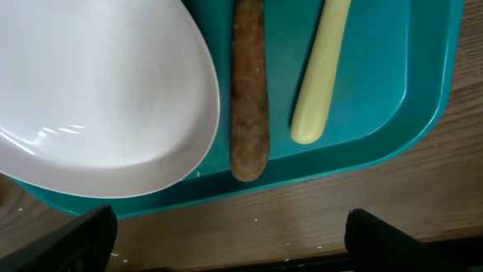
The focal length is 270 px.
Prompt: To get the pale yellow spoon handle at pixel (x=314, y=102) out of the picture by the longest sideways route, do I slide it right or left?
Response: left

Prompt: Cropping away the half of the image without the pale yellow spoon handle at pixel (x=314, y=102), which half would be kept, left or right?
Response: right

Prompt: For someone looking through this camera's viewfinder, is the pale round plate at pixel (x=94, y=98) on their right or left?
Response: left

